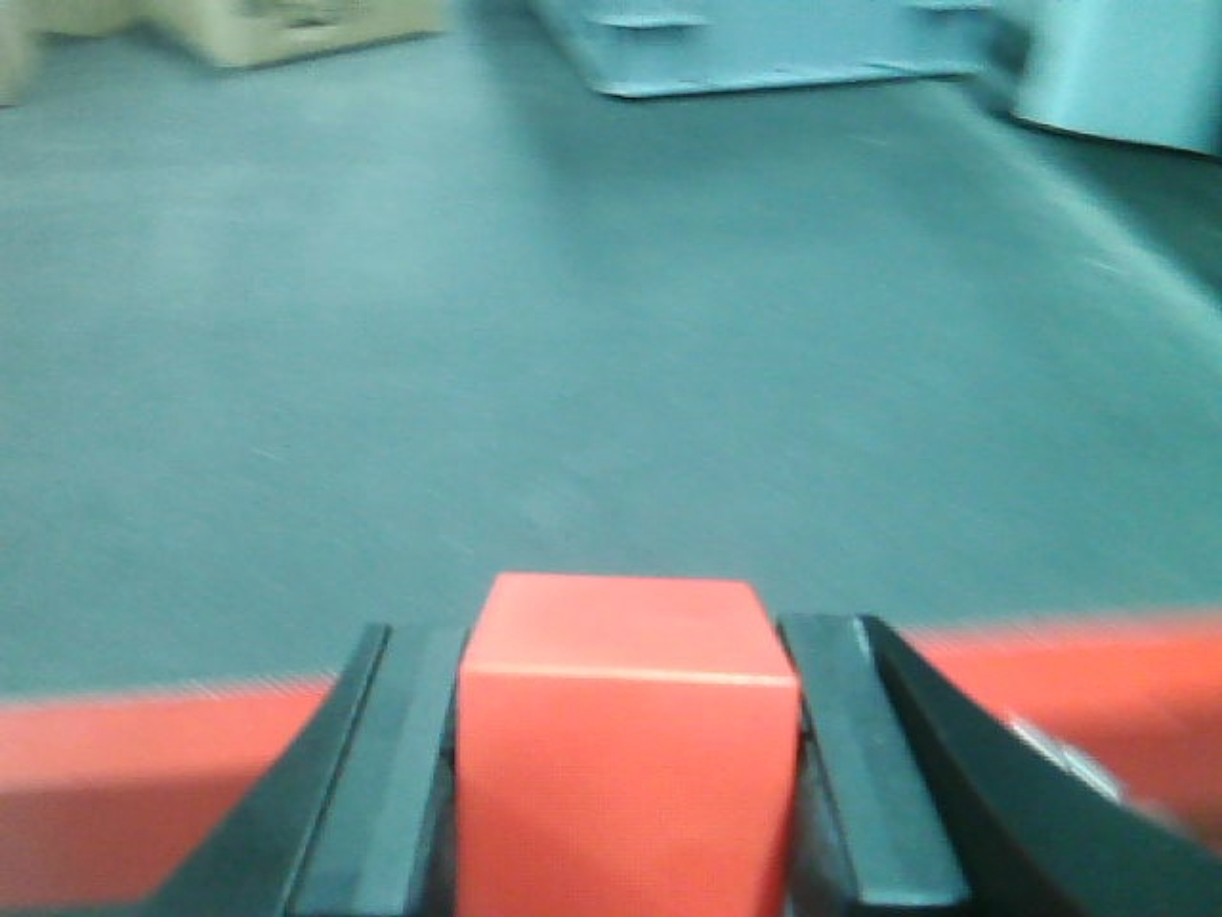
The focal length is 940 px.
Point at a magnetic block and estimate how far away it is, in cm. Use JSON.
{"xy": [631, 705], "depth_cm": 8.9}
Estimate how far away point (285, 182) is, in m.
0.742
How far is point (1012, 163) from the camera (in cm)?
78.1
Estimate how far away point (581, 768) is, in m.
0.091
